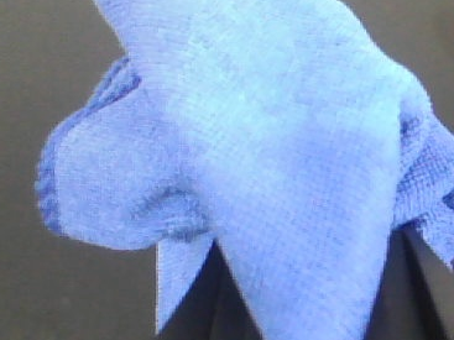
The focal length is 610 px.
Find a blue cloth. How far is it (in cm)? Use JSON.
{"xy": [255, 142], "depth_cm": 10.5}
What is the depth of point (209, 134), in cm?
10.5
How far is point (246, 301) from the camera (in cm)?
9.1
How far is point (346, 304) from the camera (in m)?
0.089
